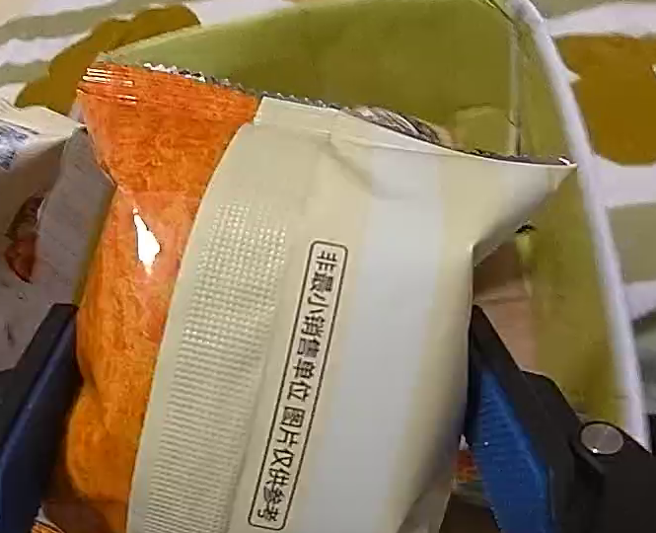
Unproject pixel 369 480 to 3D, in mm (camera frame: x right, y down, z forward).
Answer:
(7, 34, 92)

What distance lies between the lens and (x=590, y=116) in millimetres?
554

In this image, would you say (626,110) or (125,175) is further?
(626,110)

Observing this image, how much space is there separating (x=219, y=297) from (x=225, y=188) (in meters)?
0.02

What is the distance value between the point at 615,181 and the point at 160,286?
0.52m

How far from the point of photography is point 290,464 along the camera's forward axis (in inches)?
3.55

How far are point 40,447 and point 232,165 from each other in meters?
0.06

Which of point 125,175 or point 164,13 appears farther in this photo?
point 164,13

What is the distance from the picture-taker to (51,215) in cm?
14.4

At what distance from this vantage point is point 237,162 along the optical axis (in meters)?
0.10

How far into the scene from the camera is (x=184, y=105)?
0.370ft

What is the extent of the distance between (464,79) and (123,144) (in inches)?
10.68

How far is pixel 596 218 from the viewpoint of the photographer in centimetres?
21.5

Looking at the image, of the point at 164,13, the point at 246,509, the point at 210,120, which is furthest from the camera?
the point at 164,13

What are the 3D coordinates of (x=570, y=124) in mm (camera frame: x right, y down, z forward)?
(105, -57, 239)

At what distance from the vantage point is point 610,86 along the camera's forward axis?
567mm

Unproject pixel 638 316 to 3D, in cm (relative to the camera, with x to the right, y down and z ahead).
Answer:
(28.1, 5.5, 49.8)

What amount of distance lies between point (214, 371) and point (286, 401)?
1.2 cm

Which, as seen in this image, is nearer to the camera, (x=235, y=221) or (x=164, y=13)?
(x=235, y=221)

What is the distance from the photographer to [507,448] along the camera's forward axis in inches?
3.44

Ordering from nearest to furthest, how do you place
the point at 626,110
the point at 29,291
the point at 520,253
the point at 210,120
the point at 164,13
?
the point at 210,120
the point at 29,291
the point at 520,253
the point at 626,110
the point at 164,13

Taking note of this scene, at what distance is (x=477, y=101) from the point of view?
343 mm
